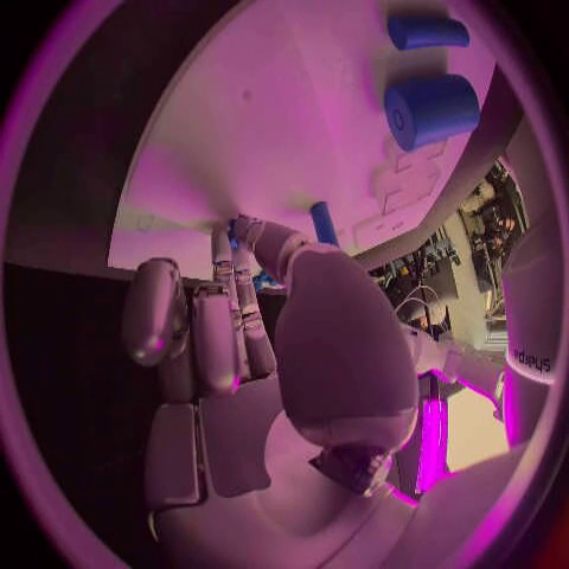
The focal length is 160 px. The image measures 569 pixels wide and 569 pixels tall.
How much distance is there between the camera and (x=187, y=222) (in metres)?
0.107

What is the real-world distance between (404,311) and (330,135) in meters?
1.748

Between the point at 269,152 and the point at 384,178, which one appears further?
the point at 384,178

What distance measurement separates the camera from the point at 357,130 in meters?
0.078

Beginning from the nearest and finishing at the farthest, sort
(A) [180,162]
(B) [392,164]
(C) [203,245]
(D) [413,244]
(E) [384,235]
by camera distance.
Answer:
(A) [180,162] → (B) [392,164] → (C) [203,245] → (E) [384,235] → (D) [413,244]

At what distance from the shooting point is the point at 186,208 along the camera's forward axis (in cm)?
9.6

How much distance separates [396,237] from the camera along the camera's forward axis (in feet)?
1.036

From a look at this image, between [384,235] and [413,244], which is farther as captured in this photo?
[413,244]

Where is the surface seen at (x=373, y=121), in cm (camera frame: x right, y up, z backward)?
(6.1, 8.5, -7.2)

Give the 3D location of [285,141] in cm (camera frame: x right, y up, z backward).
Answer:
(0.3, 6.6, -7.8)

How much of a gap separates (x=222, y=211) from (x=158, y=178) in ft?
0.168

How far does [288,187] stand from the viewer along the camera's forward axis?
11.3 centimetres

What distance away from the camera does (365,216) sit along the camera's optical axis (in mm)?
185

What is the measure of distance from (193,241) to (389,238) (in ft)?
1.205

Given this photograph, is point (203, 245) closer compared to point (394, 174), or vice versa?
point (394, 174)

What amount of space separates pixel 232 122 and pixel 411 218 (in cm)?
31.1

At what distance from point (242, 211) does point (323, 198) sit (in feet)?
0.236

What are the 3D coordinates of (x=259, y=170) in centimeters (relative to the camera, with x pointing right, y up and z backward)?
(-1.4, 5.8, -9.1)

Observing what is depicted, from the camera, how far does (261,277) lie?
27.6 centimetres

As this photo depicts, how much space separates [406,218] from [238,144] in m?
0.275

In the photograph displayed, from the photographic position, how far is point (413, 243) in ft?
1.414

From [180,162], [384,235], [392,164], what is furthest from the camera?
[384,235]

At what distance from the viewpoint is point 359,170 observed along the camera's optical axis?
0.110 m
